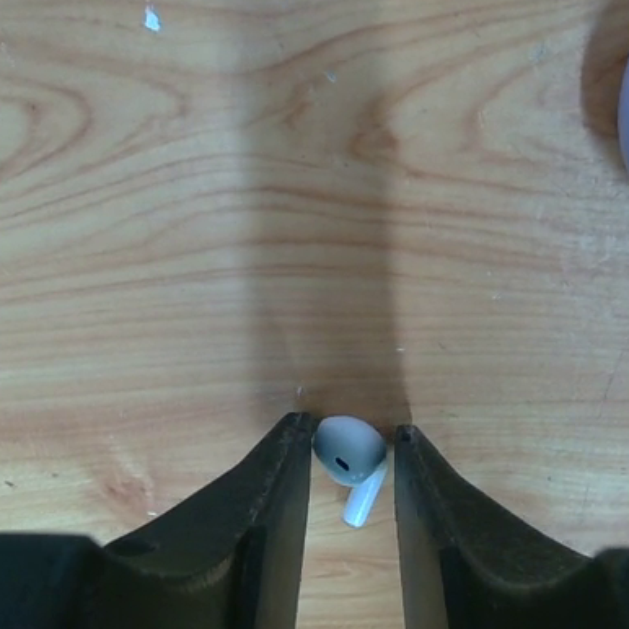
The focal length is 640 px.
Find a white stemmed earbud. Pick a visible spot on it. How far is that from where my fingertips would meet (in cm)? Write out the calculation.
Where the fingertips would meet: at (347, 432), depth ≈ 14.9 cm
White stemmed earbud: at (349, 445), depth ≈ 14.8 cm
Ahead = object depth − fingertip depth = 14.8 − 14.9 = -0.1 cm
Right of the fingertips ≈ 0.0 cm
Down from the fingertips ≈ 0.3 cm
Total distance = √(ahead² + right² + down²) = √((-0.1)² + 0.0² + 0.3²) = 0.3 cm
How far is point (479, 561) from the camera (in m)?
0.071
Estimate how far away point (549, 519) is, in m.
0.163
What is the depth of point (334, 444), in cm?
14.9
